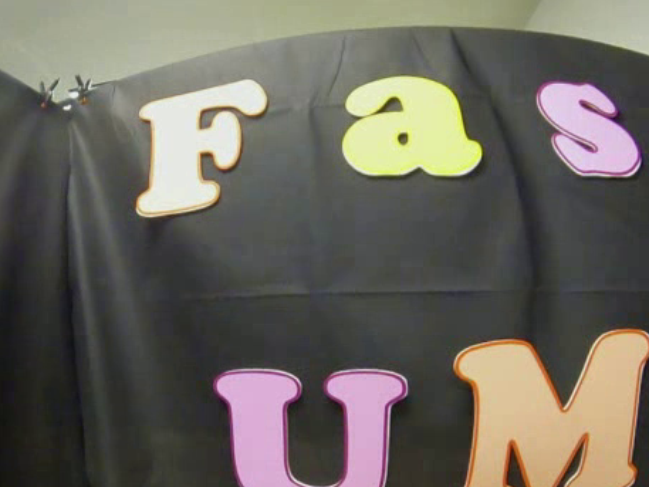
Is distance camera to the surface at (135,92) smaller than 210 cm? yes
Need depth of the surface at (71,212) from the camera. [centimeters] 80.9
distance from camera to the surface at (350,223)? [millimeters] 687
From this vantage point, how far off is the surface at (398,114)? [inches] 29.6
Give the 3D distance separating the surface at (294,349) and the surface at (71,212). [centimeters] 55.0
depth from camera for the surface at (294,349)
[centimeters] 63.3
